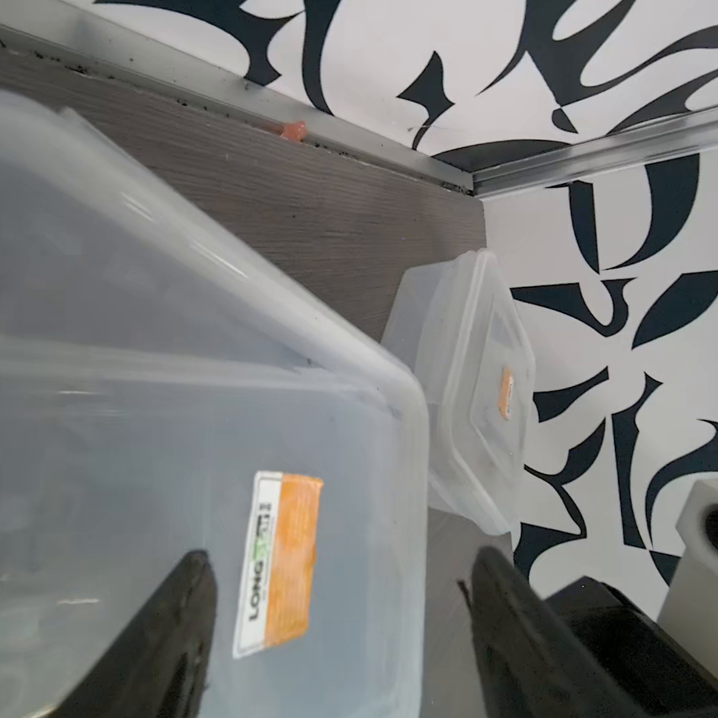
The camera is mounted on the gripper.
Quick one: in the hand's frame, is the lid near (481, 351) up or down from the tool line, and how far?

down by 3.4 in

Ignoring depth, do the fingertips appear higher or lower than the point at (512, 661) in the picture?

higher

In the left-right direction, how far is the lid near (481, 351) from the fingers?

right by 4.4 in

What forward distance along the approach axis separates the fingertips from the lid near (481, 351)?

approximately 9.3 in

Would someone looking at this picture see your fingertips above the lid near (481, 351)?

no

